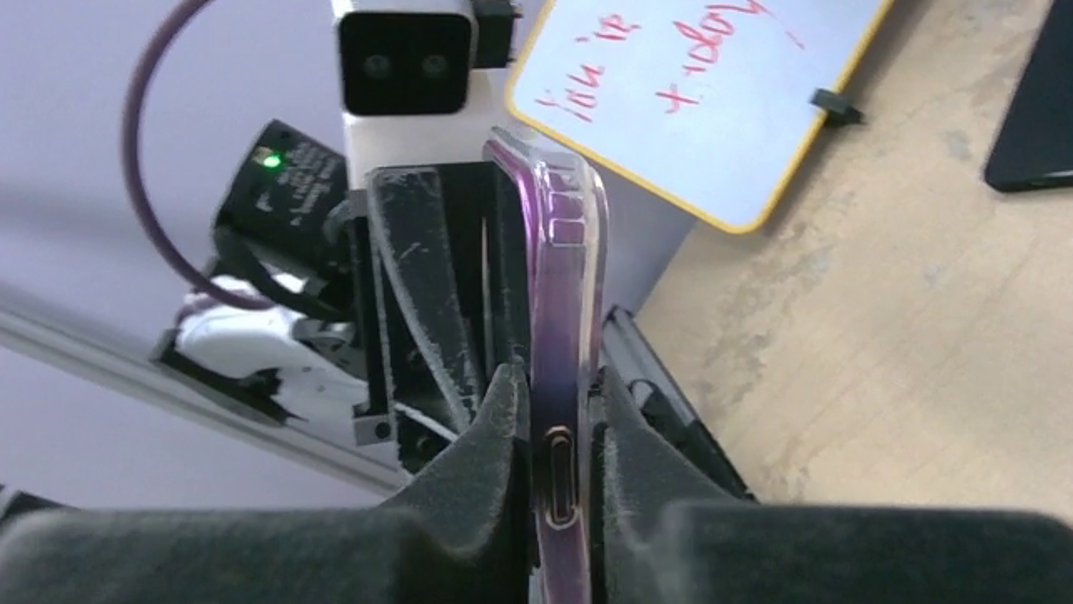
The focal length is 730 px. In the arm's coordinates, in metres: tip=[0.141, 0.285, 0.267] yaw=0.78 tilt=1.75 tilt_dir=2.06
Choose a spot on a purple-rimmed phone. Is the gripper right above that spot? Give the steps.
Purple-rimmed phone: at (574, 297)
Where the gripper would land: below the picture
Gap right in the picture ~ 0.026 m
Gap up in the picture ~ -0.015 m (measured parallel to the ground, though from here the point appears above the landing spot)
Picture right, in the arm's axes = (cos(yaw), sin(yaw)) = (cos(0.78), sin(0.78)) = (0.711, 0.703)
Picture up, in the arm's axes = (-sin(yaw), cos(yaw)) = (-0.703, 0.711)
Move = gap right * picture right + gap up * picture up = 0.026 * (0.711, 0.703) + (-0.015) * (-0.703, 0.711) = (0.029, 0.008) m
New position = tip + move = (0.141, 0.285) + (0.029, 0.008) = (0.170, 0.293) m
Length of the move = sqrt(0.029**2 + 0.008**2) = 0.030 m
Lined up (within 0.02 m)? 0.030 >= 0.02, so no
